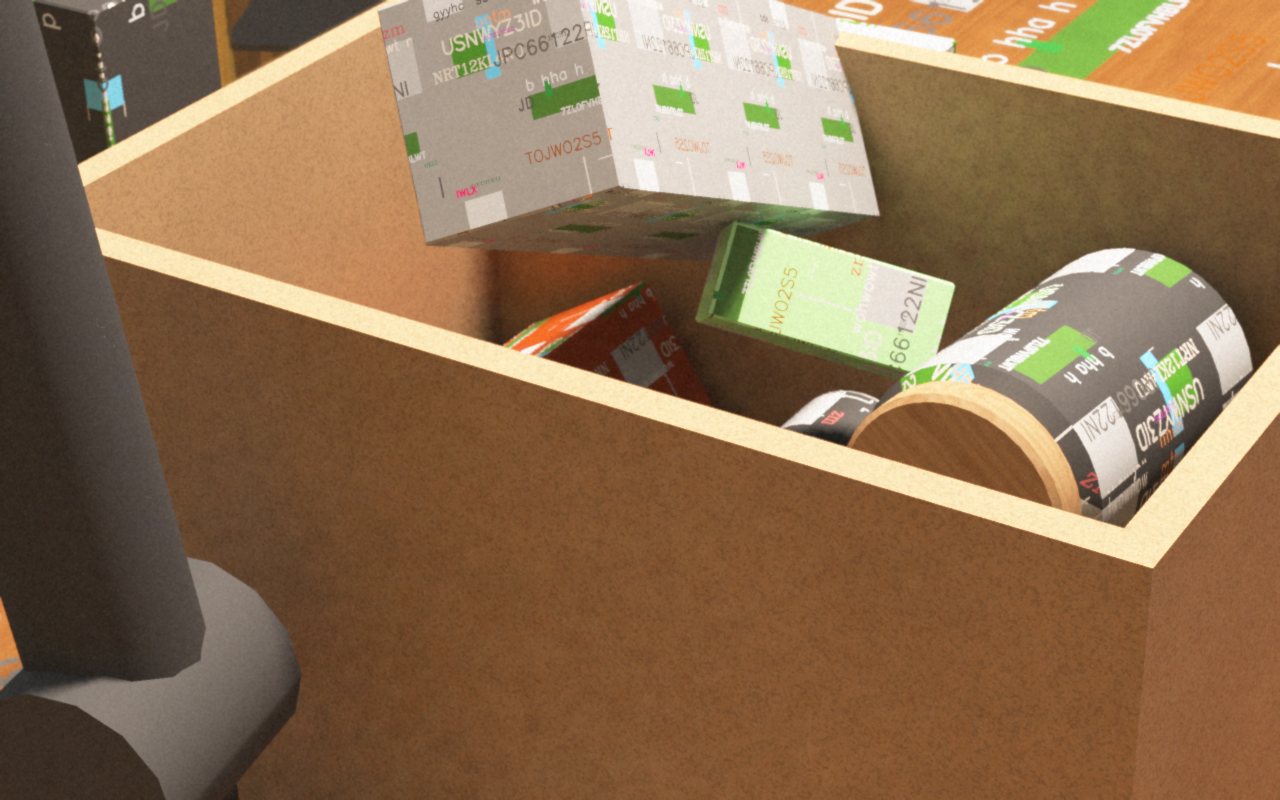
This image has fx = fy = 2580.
Relative to the camera, the jar at (1073,388) sits at a depth of 75.8 centimetres.
The distance between the lens and the box at (823,301) is 81.4 centimetres.
Measured in 3D, the distance from the jar at (1073,388) to the box at (823,301) is 9.3 centimetres.
Out of point (220,20) and point (230,753), closest to the camera is point (230,753).
Taking depth into account, point (230,753) and point (220,20) are 153.2 centimetres apart.
Depth comparison of point (775,737) and point (1266,356): the farther is point (1266,356).
Measured in 3D, the distance from point (472,638) to point (642,160) is 14.6 centimetres.
